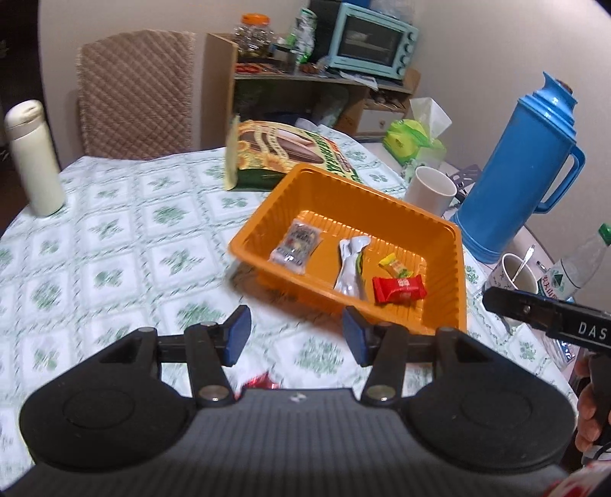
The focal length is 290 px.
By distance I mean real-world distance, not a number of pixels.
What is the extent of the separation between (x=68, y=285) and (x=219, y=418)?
35.1cm

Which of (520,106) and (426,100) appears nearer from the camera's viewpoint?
(520,106)

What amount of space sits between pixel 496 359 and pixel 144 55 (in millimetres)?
1101

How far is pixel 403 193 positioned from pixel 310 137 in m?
0.222

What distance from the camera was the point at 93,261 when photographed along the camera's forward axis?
303 mm

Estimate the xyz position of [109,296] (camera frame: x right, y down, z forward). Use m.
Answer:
(-0.223, 0.065, 0.279)

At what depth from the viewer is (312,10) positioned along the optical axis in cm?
94.4

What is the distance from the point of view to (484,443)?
0.118ft

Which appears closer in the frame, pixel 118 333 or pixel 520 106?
pixel 118 333

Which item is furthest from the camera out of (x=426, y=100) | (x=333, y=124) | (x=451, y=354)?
(x=333, y=124)

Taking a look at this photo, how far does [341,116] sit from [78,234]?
117.2 cm

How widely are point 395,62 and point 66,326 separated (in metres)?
1.450

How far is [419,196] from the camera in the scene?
0.439 meters

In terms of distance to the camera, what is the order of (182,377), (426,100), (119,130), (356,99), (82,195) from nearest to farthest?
1. (182,377)
2. (82,195)
3. (426,100)
4. (119,130)
5. (356,99)

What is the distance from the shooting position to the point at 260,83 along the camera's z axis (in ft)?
3.969

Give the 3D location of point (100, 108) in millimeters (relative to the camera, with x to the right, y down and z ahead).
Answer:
(-693, -467, 742)

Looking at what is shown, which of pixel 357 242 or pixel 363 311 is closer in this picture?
pixel 363 311

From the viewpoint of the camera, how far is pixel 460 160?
1.079m

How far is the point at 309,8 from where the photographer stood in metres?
0.956

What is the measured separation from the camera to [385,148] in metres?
0.692

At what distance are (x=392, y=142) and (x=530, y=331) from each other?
0.529 metres

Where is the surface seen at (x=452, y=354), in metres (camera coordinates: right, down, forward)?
(0.047, 0.034, 0.072)

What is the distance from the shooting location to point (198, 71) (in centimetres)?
104.5
